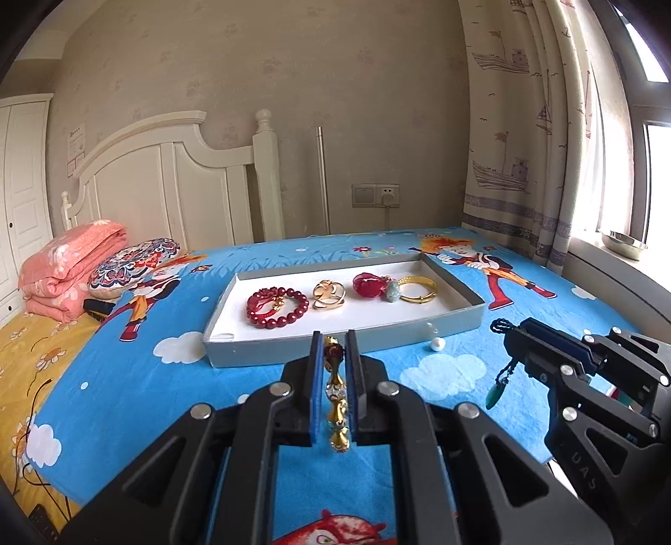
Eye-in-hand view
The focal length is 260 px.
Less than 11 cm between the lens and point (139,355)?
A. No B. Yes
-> A
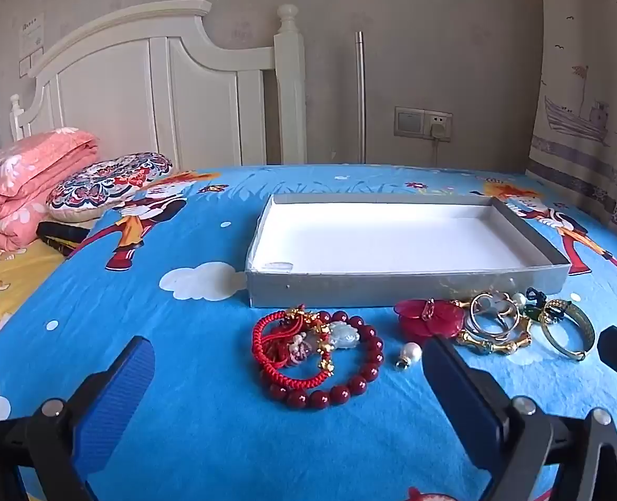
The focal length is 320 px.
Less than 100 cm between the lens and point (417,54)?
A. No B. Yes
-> B
